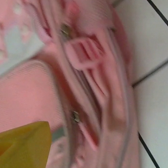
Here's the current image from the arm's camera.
Can you tell how far the pink buckle seen at (84, 50) is from the camera?
19.9 cm.
What left-right shift would put the TCP in line with the pink buckle seen at (84, 50)?
3.1 cm to the left.
